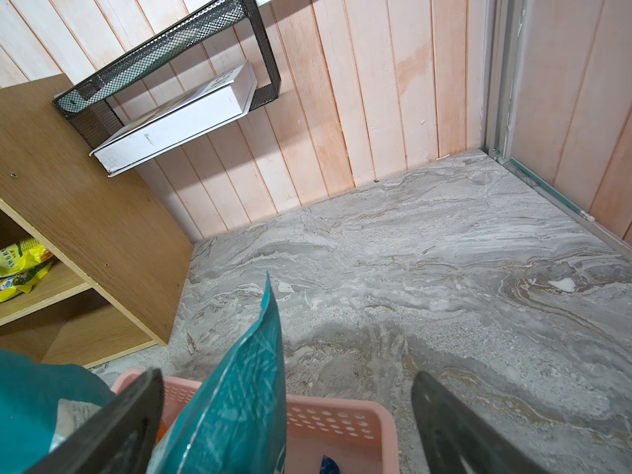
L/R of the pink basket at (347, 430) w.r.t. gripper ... right
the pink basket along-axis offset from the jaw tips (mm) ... 88
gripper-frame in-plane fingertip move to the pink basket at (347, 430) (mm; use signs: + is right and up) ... 58, -186
